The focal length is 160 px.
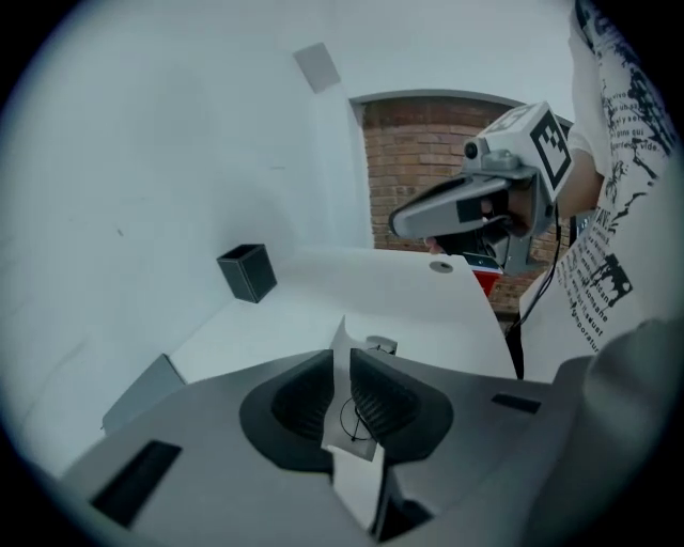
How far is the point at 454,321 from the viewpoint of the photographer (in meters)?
0.27

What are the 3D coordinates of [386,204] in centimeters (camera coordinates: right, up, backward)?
(29.2, 45.4, -99.6)

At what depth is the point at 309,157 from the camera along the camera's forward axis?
2.106 feet

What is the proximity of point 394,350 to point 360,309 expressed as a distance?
11.7 cm

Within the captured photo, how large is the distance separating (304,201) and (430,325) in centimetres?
65.2

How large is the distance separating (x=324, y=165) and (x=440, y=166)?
2.206 ft

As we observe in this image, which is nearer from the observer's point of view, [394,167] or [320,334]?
[320,334]

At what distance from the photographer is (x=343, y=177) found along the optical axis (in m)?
0.78

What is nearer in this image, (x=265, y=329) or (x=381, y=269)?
(x=265, y=329)

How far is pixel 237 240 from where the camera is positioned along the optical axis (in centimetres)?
39.9

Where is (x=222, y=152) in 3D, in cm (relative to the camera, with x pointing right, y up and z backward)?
(-30.7, 31.3, -30.1)

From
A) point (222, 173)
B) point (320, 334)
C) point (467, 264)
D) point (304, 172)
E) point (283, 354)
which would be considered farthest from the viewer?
point (304, 172)

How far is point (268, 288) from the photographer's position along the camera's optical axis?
1.338 ft

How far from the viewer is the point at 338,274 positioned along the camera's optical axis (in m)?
0.46

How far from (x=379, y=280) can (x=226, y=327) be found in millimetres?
391

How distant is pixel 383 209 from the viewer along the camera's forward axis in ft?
3.35

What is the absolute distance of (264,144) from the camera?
16.23 inches
